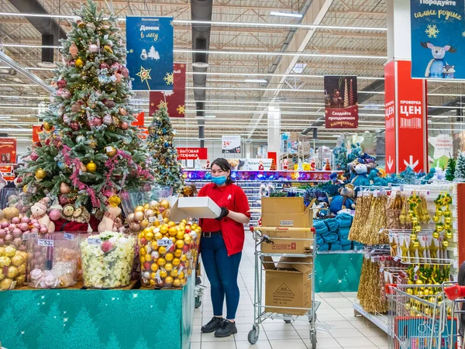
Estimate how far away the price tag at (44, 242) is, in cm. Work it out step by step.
Endpoints: (37, 242), (53, 243)
Real span ≈ 10.6 cm
Span in the image = √((53 − 37)² + (243 − 242)²) = 16 px
Focal length ≈ 420 px
Depth = focal length × real span ÷ span in the image = 420 × 10.6 ÷ 16 = 278.2 cm
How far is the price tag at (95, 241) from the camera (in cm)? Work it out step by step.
Endpoints: (87, 240), (101, 241)
Real span ≈ 8.6 cm
Span in the image = √((101 − 87)² + (241 − 240)²) = 14 px
Depth = focal length × real span ÷ span in the image = 420 × 8.6 ÷ 14 = 258.0 cm
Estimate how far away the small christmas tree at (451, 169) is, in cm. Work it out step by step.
Endpoints: (451, 157), (449, 180)
Real span ≈ 25.0 cm
Span in the image = √((451 − 449)² + (180 − 157)²) = 23 px
Depth = focal length × real span ÷ span in the image = 420 × 25.0 ÷ 23 = 456.5 cm
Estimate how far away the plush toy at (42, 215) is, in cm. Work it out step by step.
Endpoints: (44, 197), (51, 233)
Real span ≈ 26.9 cm
Span in the image = √((51 − 44)² + (233 − 197)²) = 37 px
Depth = focal length × real span ÷ span in the image = 420 × 26.9 ÷ 37 = 305.4 cm
